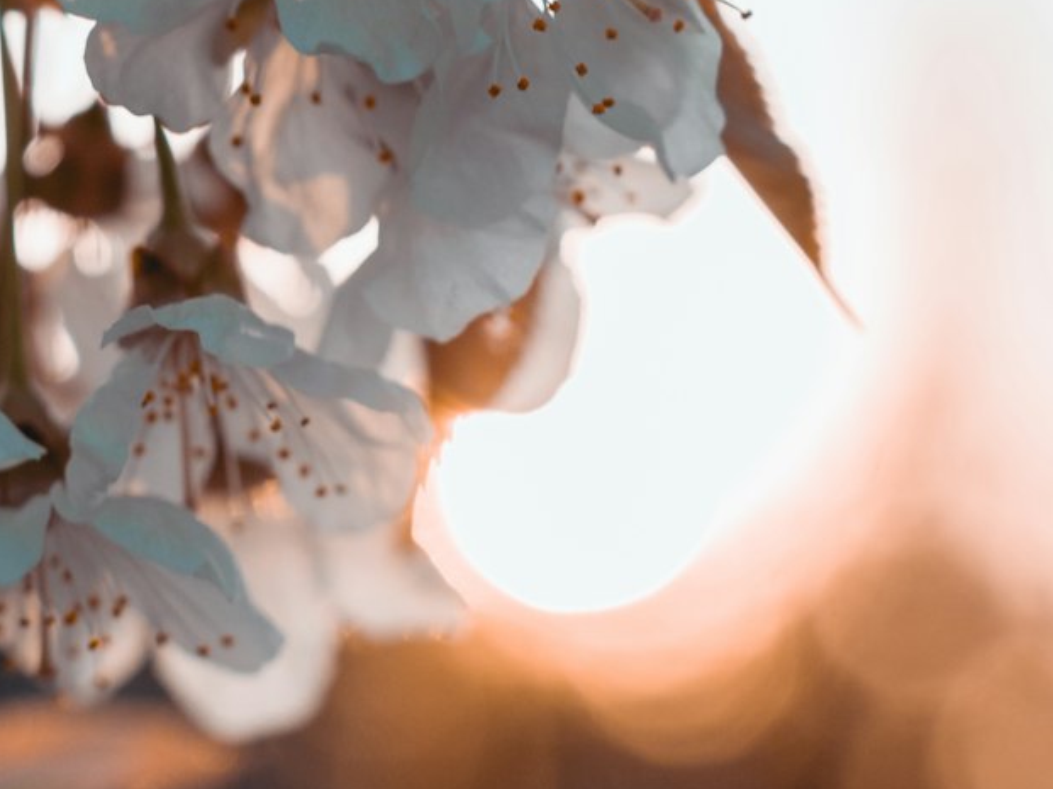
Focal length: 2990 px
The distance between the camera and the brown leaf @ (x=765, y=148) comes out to seven inches.
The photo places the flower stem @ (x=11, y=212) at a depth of seven inches.
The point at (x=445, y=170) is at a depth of seven inches.
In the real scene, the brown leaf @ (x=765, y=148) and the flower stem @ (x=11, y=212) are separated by two inches, point to point.
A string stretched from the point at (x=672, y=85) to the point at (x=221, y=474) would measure two inches.
